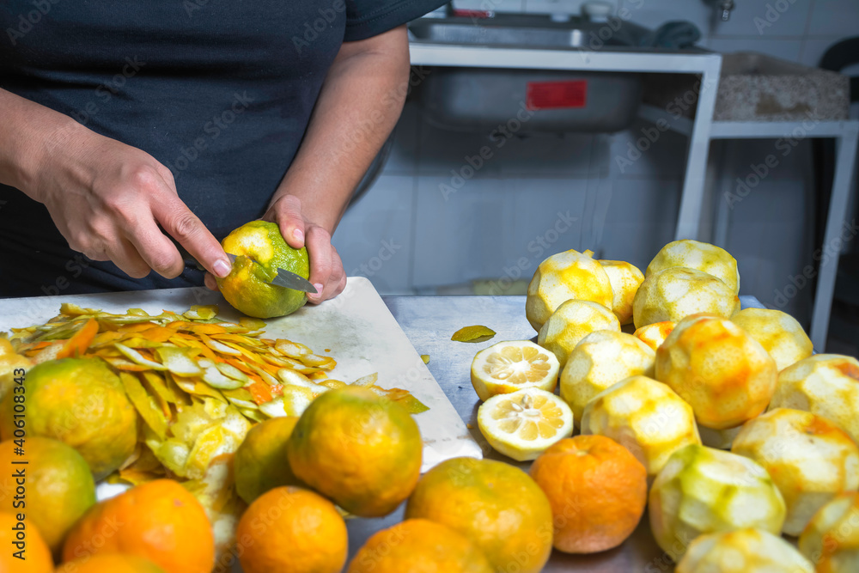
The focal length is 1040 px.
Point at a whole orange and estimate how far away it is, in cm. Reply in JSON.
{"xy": [356, 451], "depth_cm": 54.3}
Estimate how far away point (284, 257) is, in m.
0.875
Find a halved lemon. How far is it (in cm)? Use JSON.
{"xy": [525, 423], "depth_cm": 68.7}
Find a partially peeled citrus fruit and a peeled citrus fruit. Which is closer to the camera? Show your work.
Partially peeled citrus fruit: at (262, 271), depth ≈ 84.8 cm
Peeled citrus fruit: at (711, 497), depth ≈ 57.1 cm
Comparison: 57.1 < 84.8
Answer: peeled citrus fruit
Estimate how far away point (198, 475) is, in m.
0.635
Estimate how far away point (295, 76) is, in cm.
104.1
